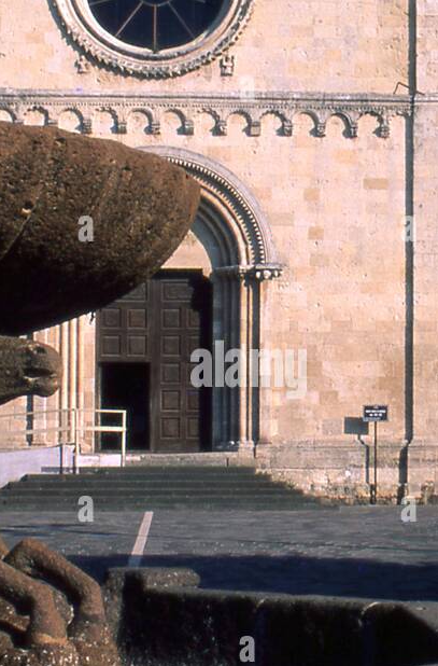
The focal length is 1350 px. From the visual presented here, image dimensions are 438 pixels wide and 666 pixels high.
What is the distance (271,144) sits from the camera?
74.7 feet

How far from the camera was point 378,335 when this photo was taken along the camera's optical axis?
22398mm

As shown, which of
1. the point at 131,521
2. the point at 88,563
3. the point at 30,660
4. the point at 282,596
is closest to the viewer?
the point at 30,660

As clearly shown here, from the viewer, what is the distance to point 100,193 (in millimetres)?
4075

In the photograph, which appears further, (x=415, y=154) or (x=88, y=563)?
(x=415, y=154)

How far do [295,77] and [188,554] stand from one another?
39.4 ft

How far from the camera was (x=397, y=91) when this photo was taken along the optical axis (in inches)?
901

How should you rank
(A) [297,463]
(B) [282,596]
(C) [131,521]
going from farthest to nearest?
(A) [297,463] → (C) [131,521] → (B) [282,596]

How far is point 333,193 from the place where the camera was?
22.7 meters

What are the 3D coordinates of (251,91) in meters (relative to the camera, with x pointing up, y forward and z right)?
(4.02, 22.82, 0.54)

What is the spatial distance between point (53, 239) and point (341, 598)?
1711 millimetres

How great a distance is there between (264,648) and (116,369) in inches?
754

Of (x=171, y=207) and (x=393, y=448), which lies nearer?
(x=171, y=207)

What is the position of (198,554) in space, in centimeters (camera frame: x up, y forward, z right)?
(-213, 1291, -20)

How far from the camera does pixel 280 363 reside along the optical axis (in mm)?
22388

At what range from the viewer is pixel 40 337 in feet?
72.0

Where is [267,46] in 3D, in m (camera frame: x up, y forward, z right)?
(4.78, 22.95, 0.82)

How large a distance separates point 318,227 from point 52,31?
5.47 m

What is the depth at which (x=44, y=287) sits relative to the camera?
424 centimetres

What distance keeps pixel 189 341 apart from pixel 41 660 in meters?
19.6

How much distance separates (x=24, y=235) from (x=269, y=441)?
1812 centimetres

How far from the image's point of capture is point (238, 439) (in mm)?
22088

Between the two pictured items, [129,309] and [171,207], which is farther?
[129,309]
